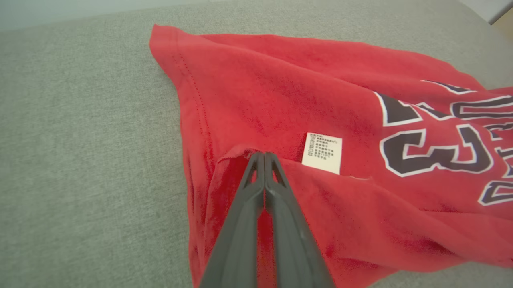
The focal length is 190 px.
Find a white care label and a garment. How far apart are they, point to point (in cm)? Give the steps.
White care label: at (322, 148), depth ≈ 12.9 cm
Garment: at (280, 100), depth ≈ 13.6 cm
Offset across the image ≈ 4.4 cm
Depth offset = 13.6 - 12.9 = 0.7 cm
Total distance = √(offset across the image² + depth offset²) = √(4.4² + 0.7²) = 4.5 cm
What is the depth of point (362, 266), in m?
0.110
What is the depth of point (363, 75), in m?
0.158
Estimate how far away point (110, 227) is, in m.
0.099
